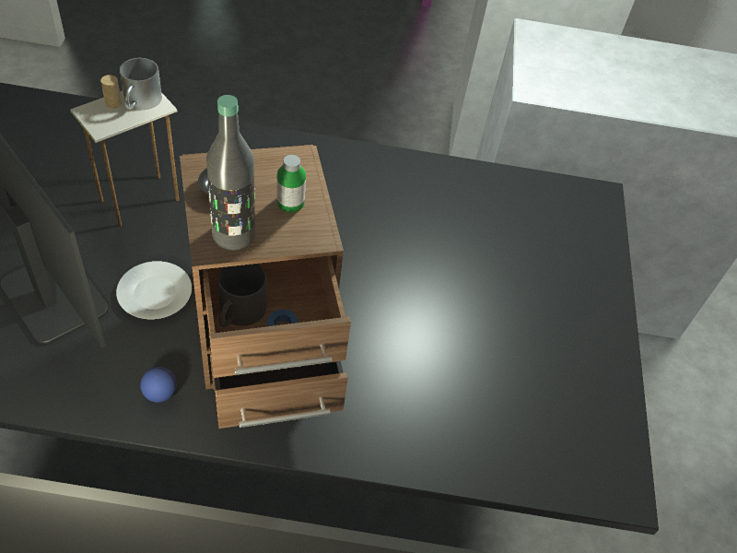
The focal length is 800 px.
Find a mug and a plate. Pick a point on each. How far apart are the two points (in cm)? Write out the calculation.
Mug: at (140, 89), depth ~ 175.5 cm
Plate: at (154, 289), depth ~ 185.0 cm
Difference in the image plane ~ 43.8 cm
Depth difference = 185.0 - 175.5 = 9.5 cm
Total distance = sqrt(difference in the image plane**2 + depth difference**2) = sqrt(43.8**2 + 9.5**2) = 44.8 cm
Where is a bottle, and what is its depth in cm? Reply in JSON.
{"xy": [290, 184], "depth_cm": 143.3}
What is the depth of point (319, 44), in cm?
379.3
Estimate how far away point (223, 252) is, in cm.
141.4
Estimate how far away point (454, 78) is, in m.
3.734
